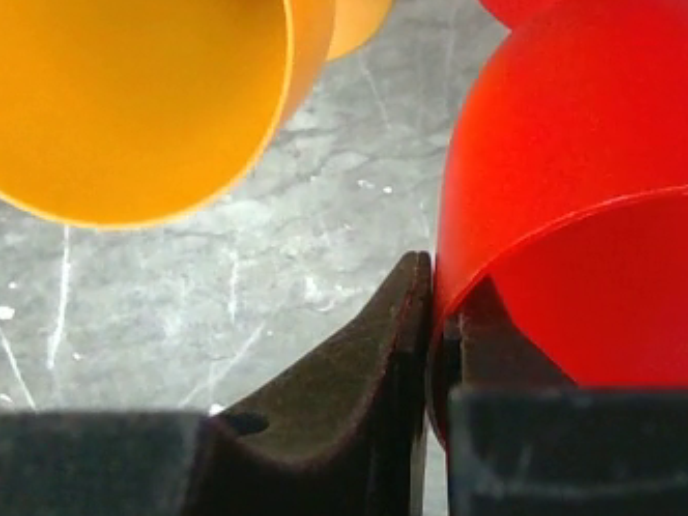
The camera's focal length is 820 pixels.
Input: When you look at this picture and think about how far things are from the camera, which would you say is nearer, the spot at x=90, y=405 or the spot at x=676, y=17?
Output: The spot at x=676, y=17, by the look of it.
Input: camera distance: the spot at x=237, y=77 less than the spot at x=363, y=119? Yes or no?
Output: Yes.
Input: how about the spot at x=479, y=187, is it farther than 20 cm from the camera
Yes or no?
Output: No.
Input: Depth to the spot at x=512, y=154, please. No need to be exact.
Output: Maybe 12 cm.
